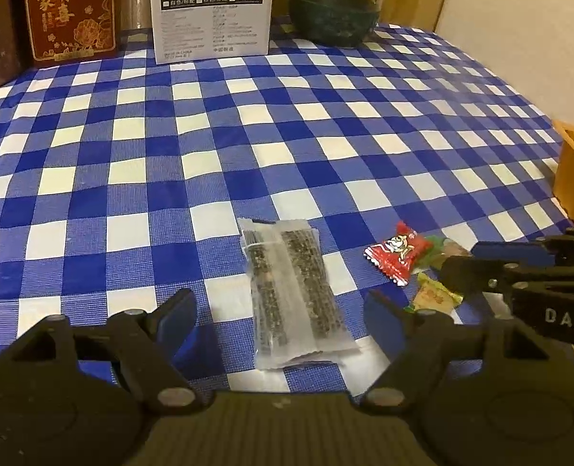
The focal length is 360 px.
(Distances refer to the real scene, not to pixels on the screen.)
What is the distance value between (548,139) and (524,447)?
0.484m

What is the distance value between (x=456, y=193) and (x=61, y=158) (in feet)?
1.036

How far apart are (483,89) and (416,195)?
0.309 meters

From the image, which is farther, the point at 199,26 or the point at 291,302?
the point at 199,26

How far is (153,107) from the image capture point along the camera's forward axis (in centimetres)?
29.0

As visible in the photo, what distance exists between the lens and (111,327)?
8.9 centimetres

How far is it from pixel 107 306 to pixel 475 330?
0.169 m

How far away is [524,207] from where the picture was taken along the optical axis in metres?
0.271

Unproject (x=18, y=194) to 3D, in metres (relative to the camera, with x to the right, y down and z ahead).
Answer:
(-0.191, -0.024, 0.202)

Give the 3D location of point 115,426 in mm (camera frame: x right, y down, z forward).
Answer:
(-30, 34, 51)

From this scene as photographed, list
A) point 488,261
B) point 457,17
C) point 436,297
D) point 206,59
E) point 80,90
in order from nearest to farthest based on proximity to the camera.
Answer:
point 488,261
point 436,297
point 80,90
point 206,59
point 457,17

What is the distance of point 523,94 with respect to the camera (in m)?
0.455

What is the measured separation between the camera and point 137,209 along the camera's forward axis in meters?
0.214

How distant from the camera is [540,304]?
0.375ft

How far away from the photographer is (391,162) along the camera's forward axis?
281mm

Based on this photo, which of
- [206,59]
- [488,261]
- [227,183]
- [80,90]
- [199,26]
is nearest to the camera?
[488,261]

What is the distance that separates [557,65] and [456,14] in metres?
0.238

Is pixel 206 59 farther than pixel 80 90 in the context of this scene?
Yes

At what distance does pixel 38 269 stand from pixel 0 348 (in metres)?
0.054

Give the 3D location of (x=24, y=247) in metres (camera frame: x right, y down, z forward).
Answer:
(-0.162, 0.012, 0.178)

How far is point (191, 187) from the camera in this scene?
234mm

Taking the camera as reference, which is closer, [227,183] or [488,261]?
[488,261]

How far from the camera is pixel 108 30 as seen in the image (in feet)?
1.043
